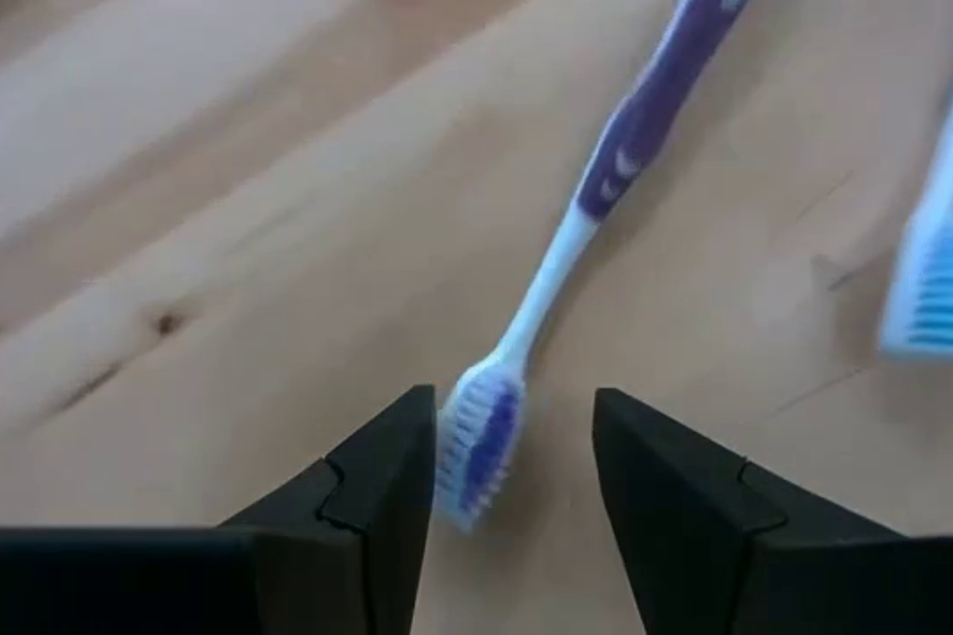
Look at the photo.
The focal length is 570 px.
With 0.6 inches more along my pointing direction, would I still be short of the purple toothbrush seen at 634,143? Yes.
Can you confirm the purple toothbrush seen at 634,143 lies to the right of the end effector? Yes.
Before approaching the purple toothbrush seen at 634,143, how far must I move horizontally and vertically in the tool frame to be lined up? It's 1.1 inches to the right and 1.9 inches up.
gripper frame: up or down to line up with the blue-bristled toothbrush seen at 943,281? You'd move up.
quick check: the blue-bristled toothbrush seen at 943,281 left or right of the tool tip Right for the blue-bristled toothbrush seen at 943,281.
